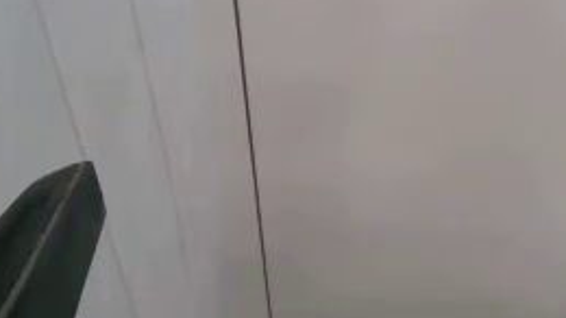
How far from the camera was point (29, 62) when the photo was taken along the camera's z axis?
222mm

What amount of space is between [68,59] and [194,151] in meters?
0.23

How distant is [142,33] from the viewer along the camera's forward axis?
35.4 centimetres

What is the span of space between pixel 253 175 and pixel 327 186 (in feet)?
0.19

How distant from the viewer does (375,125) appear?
51.9 centimetres

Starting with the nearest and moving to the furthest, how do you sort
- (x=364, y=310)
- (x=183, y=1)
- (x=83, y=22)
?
(x=83, y=22) → (x=183, y=1) → (x=364, y=310)

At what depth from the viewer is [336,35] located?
0.47 meters

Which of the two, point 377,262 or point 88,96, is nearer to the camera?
point 88,96

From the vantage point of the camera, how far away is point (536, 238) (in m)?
0.58

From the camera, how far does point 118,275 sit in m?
0.31

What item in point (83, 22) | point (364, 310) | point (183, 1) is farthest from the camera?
point (364, 310)

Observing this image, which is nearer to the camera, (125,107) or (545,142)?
(125,107)

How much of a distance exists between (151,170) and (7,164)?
156 mm

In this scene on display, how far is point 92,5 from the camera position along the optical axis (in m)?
0.28

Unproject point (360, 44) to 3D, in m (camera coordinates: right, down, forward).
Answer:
(0.053, -0.076, 0.477)

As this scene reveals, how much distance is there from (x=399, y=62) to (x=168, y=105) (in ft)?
0.55

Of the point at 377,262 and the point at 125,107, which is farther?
the point at 377,262

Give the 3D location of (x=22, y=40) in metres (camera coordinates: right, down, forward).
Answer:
(-0.078, -0.035, 0.219)

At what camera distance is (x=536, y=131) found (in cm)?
51.5

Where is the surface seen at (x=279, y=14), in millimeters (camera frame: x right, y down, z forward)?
(-1, -93, 466)

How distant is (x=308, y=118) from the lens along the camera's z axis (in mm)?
520

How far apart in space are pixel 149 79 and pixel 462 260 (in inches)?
13.89

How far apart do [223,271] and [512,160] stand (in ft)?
0.81
